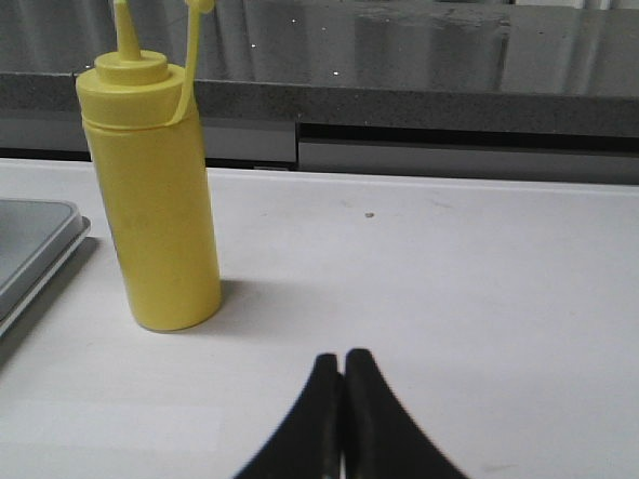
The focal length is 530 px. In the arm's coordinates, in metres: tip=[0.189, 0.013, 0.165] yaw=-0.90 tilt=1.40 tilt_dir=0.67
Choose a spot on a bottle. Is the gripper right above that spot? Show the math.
Bottle: pixel (141, 118)
Where the gripper would land: below the image
Offset right in the image ≈ -0.109 m
Offset up in the image ≈ 0.191 m
Image right, in the arm's axes = (cos(yaw), sin(yaw)) = (cos(-0.90), sin(-0.90)) = (0.622, -0.783)
Image up, in the arm's axes = (-sin(yaw), cos(yaw)) = (0.783, 0.622)
Move = offset right × image right + offset up × image up = -0.109 × (0.622, -0.783) + 0.191 × (0.783, 0.622) = (0.082, 0.204) m
Target = tip + move = (0.189, 0.013) + (0.082, 0.204) = (0.271, 0.217) m
Length of the move = √(0.082² + 0.204²) = 0.220 m
Lined up (within 0.02 m)? 0.220 ≥ 0.02, so no
